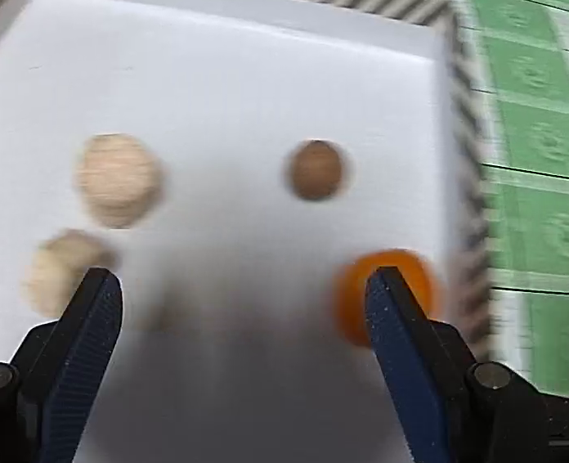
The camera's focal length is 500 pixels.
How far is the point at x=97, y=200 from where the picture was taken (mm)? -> approx. 165 millimeters
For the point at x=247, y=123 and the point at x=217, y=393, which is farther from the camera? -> the point at x=247, y=123
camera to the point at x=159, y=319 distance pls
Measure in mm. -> approx. 165 millimeters
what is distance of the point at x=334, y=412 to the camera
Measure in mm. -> approx. 157 millimeters
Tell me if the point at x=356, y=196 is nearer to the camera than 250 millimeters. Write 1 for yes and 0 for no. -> 1
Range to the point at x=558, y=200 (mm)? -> approx. 209 millimeters
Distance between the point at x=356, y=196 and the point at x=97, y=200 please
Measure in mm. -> approx. 97 millimeters
